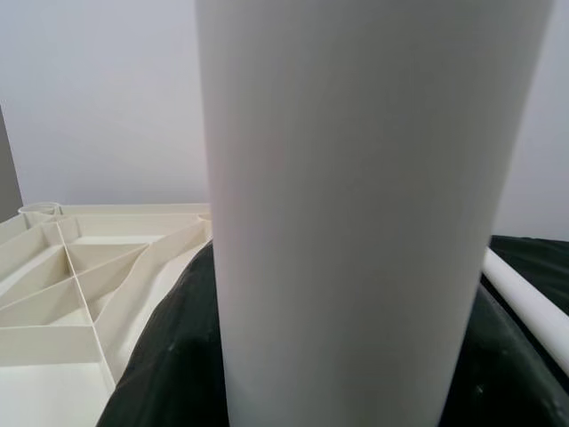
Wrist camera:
| the point at <551, 243> distance from lens | 21.0 inches |
| d(the point at <12, 166>, the point at <55, 379>) | 23.0 inches |
| the point at <352, 33> distance from viewpoint | 1.8 inches |
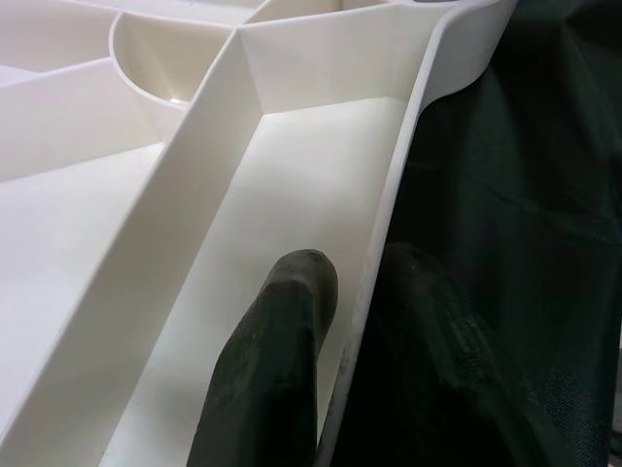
| the point at <115, 40> distance from lens | 5.6 inches |
| d(the point at <99, 16>, the point at <115, 40>) | 0.8 inches |
| the point at <596, 201> distance from viewpoint | 4.9 inches |
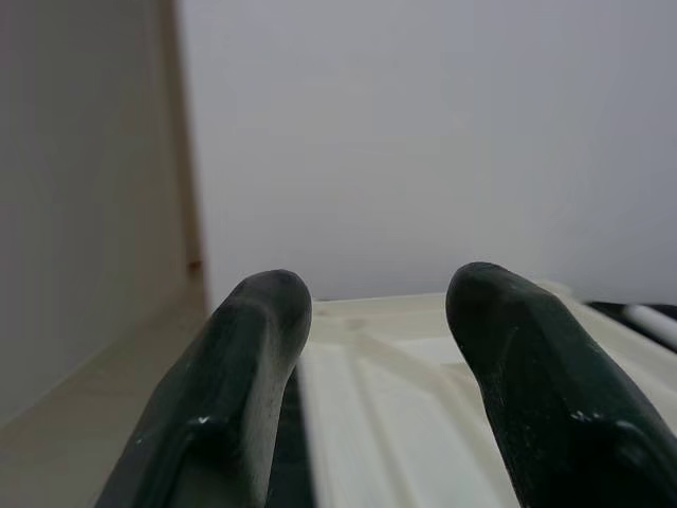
| the point at <209, 261> distance from lens | 23.6 inches |
| d(the point at <556, 309>, the point at <300, 487>) | 10.0 inches |
| the point at <556, 309> distance from viewpoint | 2.8 inches |
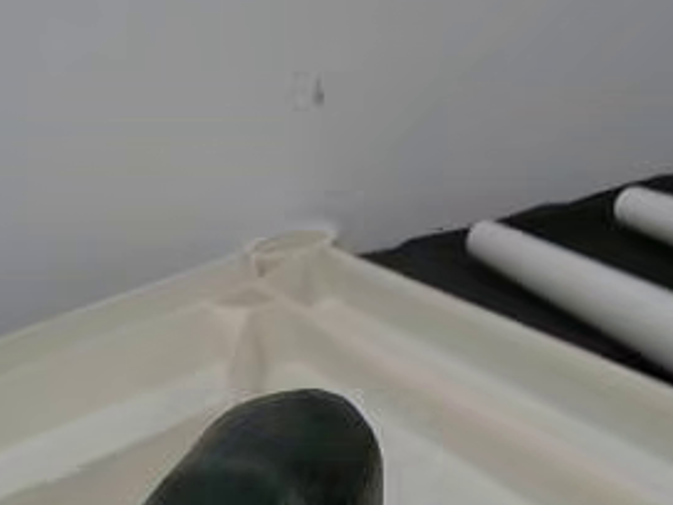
| the point at <471, 469> distance from lens | 15.0 inches |
| d(the point at <538, 248>, the point at <226, 498>) | 18.4 inches |
| the point at <226, 498> distance from viewpoint | 2.9 inches |
